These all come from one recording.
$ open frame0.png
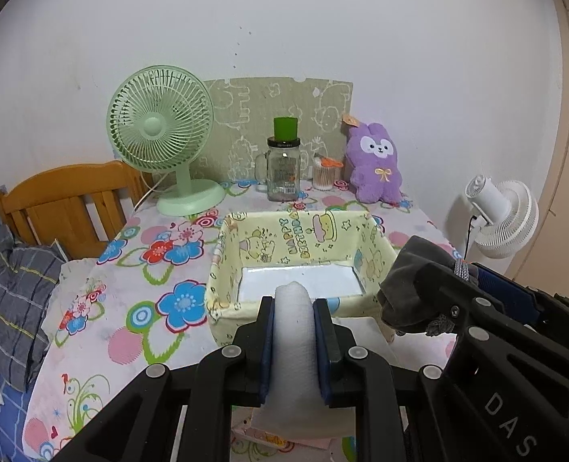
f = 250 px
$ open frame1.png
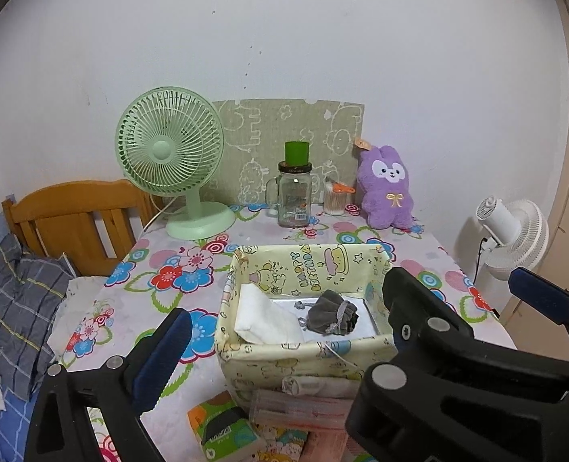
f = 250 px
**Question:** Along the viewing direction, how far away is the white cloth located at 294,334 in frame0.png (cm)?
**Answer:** Approximately 9.3 cm.

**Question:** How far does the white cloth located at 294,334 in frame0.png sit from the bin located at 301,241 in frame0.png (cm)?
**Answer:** Roughly 24.9 cm in a straight line.

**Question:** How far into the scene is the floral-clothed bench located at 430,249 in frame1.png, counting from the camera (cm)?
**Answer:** The camera is 48.3 cm from the floral-clothed bench located at 430,249 in frame1.png.

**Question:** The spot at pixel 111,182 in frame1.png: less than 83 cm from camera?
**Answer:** yes

